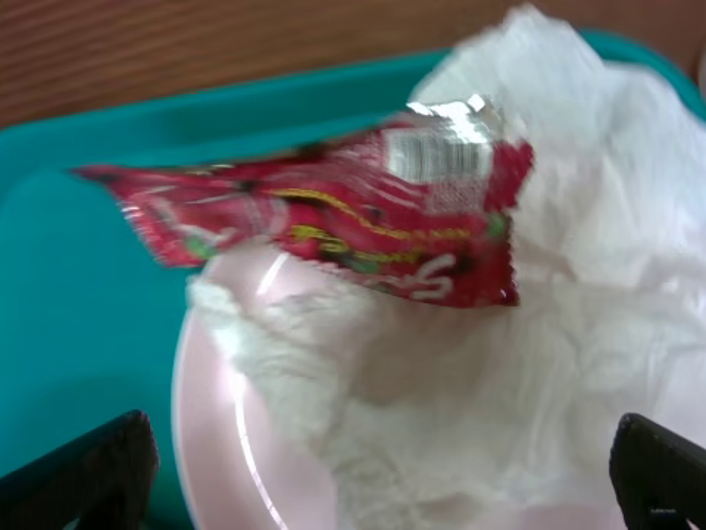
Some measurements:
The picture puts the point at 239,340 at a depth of 0.18 metres.
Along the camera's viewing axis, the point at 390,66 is 0.18 metres out.
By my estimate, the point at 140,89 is 0.21 metres from the camera.
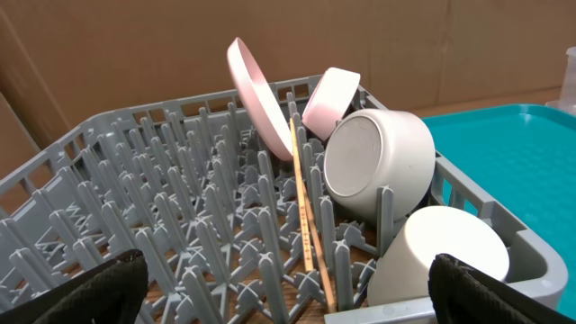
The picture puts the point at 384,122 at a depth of 0.26 metres.
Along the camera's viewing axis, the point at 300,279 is 0.26 metres out.
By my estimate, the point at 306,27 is 0.53 metres from the camera.
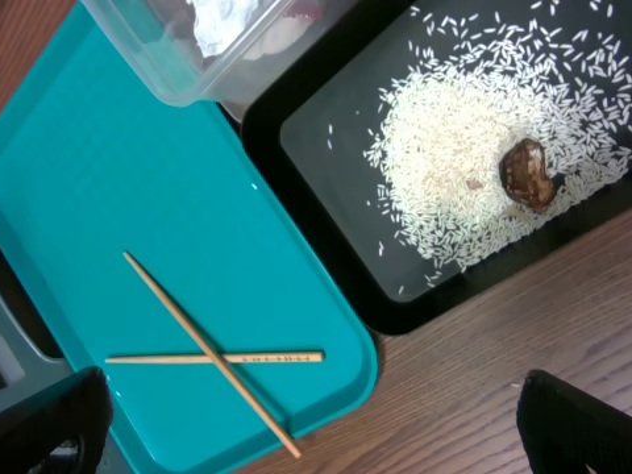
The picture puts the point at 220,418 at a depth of 0.40 metres.
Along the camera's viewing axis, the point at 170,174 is 0.37 metres out.
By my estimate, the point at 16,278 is 0.45 metres from the camera.
